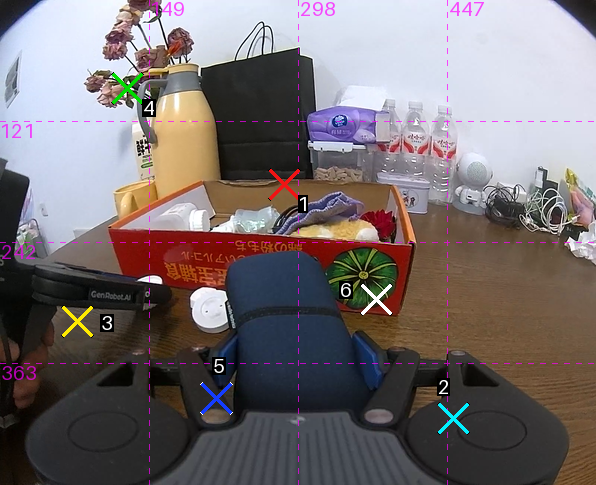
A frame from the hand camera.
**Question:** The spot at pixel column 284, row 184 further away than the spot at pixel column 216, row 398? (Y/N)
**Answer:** Y

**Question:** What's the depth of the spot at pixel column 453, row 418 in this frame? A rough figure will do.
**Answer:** Maybe 5 centimeters.

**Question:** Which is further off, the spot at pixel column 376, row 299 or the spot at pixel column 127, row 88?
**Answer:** I think the spot at pixel column 127, row 88.

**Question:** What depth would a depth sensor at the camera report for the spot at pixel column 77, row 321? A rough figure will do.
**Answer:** 23 centimeters.

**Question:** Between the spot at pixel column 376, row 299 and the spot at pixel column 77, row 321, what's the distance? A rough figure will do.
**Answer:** roughly 31 centimeters

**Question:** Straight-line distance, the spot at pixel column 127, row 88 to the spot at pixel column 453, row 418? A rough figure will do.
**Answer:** Around 85 centimeters, point to point.

